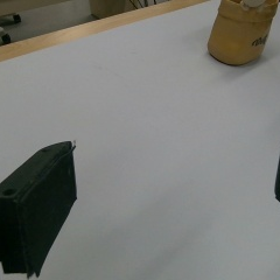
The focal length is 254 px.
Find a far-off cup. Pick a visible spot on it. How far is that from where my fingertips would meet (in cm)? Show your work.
Where the fingertips would meet: pixel (171, 156), depth ≈ 11.4 cm
Far-off cup: pixel (243, 30), depth ≈ 32.0 cm
Forward = object depth - fingertip depth = 32.0 - 11.4 = 20.6 cm
Right of the fingertips ≈ 10.9 cm
Down from the fingertips ≈ -14.6 cm
Straight-line distance = √(forward² + right² + down²) = √(20.6² + 10.9² + (-14.6)²) = 27.5 cm
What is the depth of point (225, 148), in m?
0.247
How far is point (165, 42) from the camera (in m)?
0.399
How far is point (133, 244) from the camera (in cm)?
18.2
